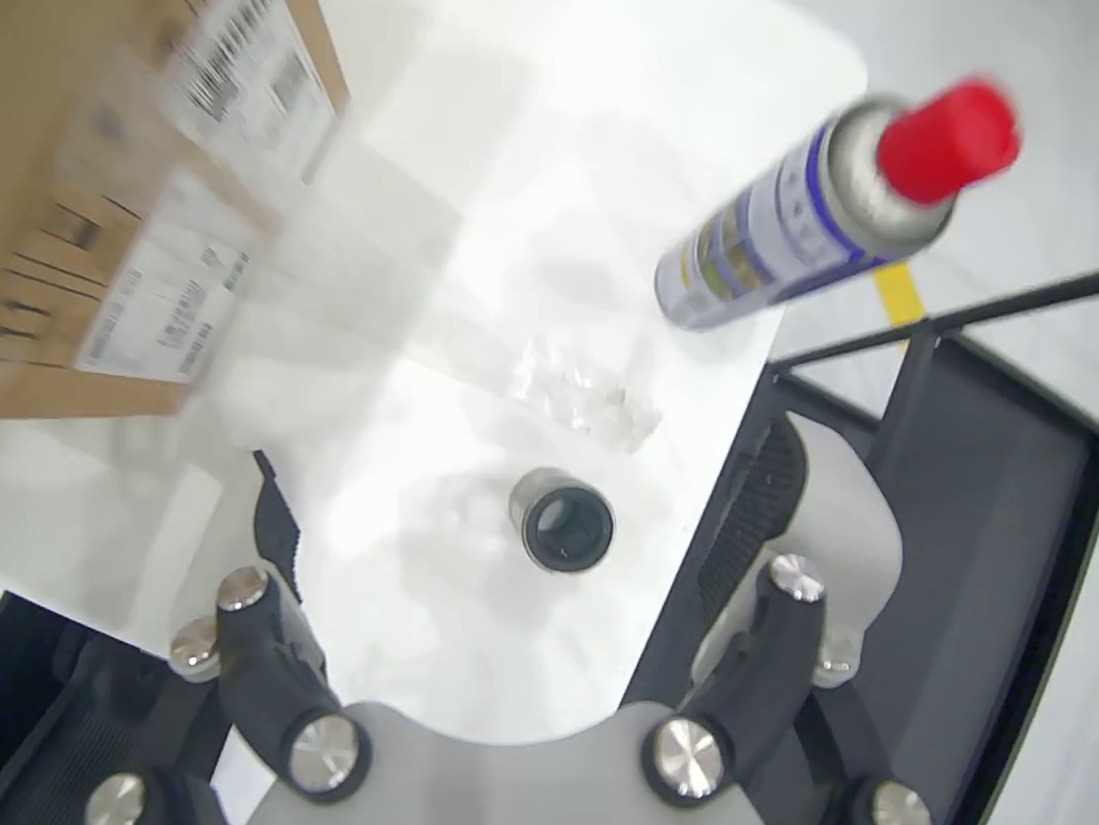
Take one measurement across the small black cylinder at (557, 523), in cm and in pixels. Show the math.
Physical span ≈ 4.9 cm
Opposite edges: (537, 564), (579, 480)
Apparent span = √((579 − 537)² + (564 − 480)²) = 94 px
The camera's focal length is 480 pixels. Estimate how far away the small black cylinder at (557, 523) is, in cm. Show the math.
Depth = focal length × physical span / apparent span = 480 × 4.9 / 94 = 25.0 cm
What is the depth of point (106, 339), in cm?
20.3
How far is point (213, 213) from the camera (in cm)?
23.3
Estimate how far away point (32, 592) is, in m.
0.292
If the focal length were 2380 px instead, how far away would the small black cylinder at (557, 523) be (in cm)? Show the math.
Depth = focal length × physical span / apparent span = 2380 × 4.9 / 94 = 124.1 cm
